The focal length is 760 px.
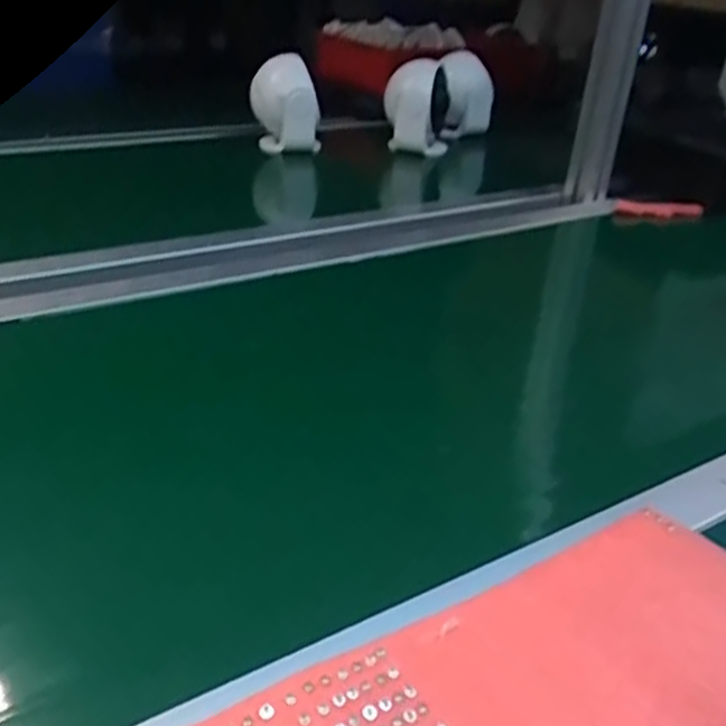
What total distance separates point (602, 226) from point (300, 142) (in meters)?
0.47

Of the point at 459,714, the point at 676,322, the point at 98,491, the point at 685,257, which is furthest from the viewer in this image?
the point at 676,322

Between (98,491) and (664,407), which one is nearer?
(98,491)

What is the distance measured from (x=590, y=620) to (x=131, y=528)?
65.8cm

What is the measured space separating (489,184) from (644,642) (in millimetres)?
1256

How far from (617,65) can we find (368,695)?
1053 millimetres

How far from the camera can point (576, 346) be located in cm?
129.2

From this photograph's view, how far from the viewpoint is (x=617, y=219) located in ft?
3.43

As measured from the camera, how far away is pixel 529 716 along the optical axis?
12.64 inches

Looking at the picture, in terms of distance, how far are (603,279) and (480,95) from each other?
1.422 feet

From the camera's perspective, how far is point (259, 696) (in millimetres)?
319

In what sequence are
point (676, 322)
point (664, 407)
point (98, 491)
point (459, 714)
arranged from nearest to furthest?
point (459, 714) → point (98, 491) → point (676, 322) → point (664, 407)

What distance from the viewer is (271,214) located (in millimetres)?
1222

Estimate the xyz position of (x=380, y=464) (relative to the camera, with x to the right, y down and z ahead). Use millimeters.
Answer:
(26, 151, 1130)

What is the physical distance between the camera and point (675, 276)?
1052mm

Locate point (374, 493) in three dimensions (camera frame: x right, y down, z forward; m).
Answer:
(0.017, 0.191, 1.114)

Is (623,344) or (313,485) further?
(623,344)

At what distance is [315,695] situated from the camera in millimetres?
323

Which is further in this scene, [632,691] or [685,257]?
[685,257]

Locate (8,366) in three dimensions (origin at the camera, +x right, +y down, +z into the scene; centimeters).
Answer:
(-34.9, 0.4, 74.8)

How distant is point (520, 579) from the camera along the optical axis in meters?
0.39

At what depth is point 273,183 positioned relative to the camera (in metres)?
1.20

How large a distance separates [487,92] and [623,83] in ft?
0.92
